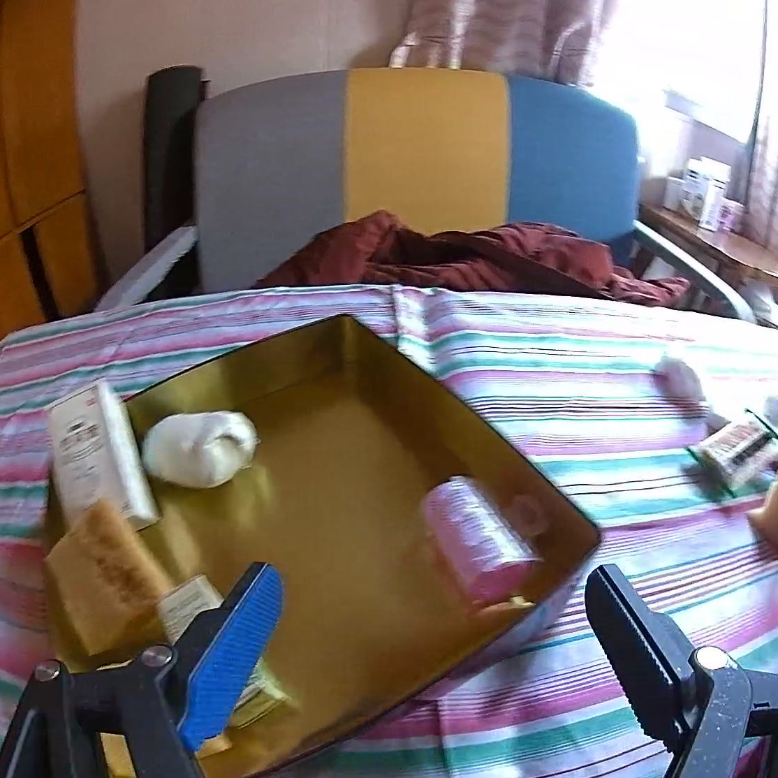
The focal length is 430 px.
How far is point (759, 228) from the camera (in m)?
1.10
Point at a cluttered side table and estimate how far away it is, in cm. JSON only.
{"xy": [750, 252], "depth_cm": 95.6}
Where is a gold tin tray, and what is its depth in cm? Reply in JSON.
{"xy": [366, 350], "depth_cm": 34.6}
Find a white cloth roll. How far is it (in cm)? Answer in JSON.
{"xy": [202, 448], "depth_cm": 25.3}
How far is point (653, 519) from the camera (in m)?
0.28
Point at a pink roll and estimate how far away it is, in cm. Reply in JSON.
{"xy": [481, 542], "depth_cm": 20.8}
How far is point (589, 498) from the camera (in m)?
0.29
